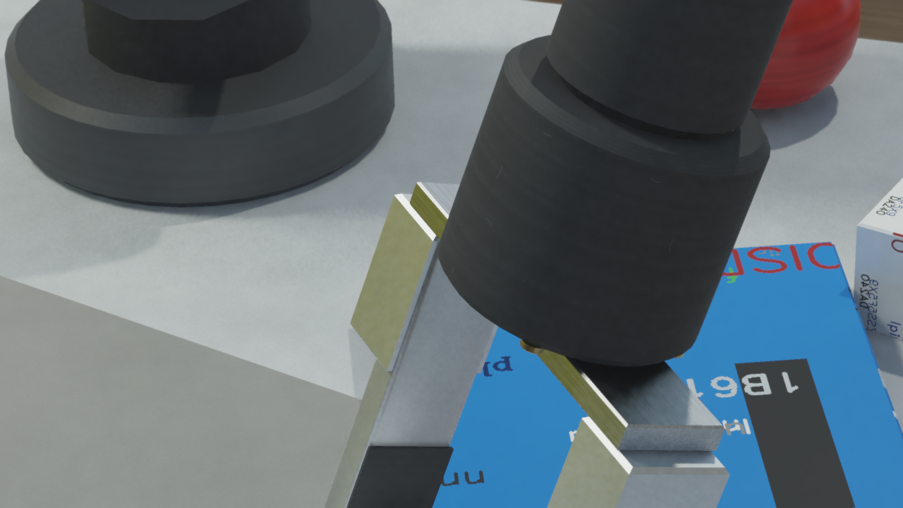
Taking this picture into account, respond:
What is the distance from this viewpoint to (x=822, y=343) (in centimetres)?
94.6

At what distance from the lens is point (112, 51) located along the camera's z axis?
1.068 meters

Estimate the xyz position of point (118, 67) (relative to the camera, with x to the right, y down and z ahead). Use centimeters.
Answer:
(-11.5, -6.5, 107.0)

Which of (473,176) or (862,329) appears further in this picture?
(862,329)

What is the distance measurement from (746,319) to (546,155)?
38.5cm

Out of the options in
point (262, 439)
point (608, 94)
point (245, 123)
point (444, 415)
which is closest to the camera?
point (608, 94)

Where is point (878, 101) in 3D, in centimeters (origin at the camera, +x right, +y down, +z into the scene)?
(15.4, -5.5, 111.0)

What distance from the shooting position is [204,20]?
3.447ft

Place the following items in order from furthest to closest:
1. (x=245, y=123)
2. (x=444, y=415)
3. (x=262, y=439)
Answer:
(x=245, y=123) → (x=262, y=439) → (x=444, y=415)

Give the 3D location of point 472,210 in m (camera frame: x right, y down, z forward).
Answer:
(0.004, -0.008, 0.599)

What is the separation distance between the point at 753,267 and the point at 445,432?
0.331 meters

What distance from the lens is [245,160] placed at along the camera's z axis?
1.049 metres

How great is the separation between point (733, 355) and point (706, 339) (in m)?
0.012

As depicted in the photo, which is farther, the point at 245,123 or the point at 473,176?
the point at 245,123

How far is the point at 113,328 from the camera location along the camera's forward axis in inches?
39.02

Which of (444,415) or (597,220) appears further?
(444,415)

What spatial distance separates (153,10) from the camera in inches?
40.56

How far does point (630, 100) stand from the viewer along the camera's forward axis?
57.9 centimetres

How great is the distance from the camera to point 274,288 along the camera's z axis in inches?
39.93

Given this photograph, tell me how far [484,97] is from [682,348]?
520mm

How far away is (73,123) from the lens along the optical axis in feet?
3.453

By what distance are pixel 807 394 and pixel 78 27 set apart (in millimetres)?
323

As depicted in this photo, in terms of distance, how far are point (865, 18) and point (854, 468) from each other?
2069mm
